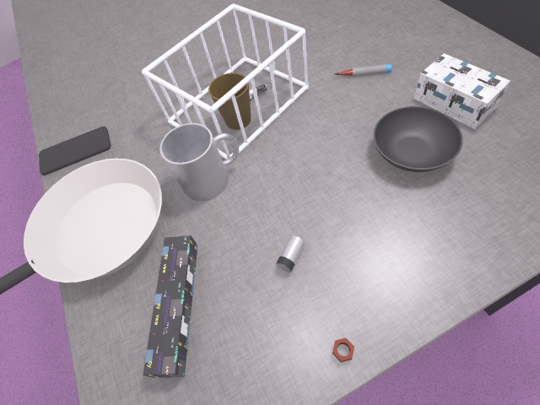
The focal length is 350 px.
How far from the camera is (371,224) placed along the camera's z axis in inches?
21.88

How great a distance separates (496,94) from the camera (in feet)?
1.92

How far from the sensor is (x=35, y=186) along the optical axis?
6.472 ft

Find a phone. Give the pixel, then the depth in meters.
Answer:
(73, 150), 0.731 meters

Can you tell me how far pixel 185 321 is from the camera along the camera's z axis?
49.2 cm

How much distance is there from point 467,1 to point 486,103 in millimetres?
364

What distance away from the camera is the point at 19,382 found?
1.40 m

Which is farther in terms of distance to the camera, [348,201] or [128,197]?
[128,197]

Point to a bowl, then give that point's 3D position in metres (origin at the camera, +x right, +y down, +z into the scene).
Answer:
[418, 138], at (0.268, -0.115, 0.628)

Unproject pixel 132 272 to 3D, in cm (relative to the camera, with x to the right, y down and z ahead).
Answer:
(-22.6, 11.5, 56.8)

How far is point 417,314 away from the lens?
0.47 meters

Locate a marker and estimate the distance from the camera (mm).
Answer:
(367,70), 729 mm

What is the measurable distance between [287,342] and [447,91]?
1.666 feet

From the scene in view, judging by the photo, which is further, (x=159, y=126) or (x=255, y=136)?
(x=159, y=126)

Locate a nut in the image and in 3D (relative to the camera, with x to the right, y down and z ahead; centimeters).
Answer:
(346, 343), at (10.1, 18.6, 45.7)

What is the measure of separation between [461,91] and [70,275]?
722 millimetres

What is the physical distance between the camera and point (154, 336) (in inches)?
18.54

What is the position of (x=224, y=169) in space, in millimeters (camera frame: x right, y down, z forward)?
(-82, -59, 616)

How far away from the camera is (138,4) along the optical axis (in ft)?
3.42

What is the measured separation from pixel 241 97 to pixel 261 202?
0.20 meters

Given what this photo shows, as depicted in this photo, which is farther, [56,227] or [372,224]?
[56,227]
